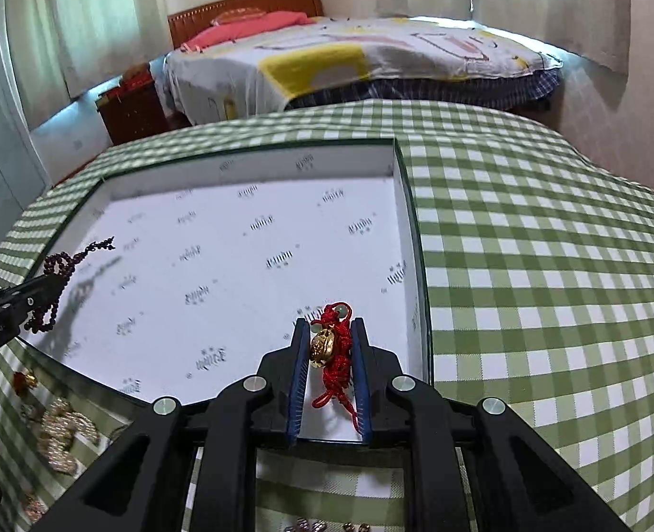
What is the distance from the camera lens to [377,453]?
0.361 feet

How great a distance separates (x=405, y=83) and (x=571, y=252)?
0.555 meters

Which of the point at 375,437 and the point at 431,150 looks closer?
the point at 375,437

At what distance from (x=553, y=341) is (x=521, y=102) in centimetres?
119.6

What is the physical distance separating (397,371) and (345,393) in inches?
1.69

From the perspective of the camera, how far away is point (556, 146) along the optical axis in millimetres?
301

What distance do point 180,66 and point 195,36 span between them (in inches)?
38.65

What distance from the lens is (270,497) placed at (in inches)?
3.91

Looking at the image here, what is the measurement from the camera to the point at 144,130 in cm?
164.5

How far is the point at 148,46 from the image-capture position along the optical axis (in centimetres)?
142.1

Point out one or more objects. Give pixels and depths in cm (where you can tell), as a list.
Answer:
- gold charm [323, 346]: 11.6 cm
- box [407, 215]

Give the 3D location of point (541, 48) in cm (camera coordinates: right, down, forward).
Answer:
(102.9, -102.5, 81.5)

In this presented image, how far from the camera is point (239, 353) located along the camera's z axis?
0.484 feet

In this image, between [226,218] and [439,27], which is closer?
[226,218]

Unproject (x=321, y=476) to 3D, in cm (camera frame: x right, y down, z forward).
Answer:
(-0.3, 9.3, 10.5)

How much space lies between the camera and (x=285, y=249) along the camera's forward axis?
7.64 inches

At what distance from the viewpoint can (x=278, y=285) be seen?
17.5 cm

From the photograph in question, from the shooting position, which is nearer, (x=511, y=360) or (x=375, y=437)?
(x=375, y=437)
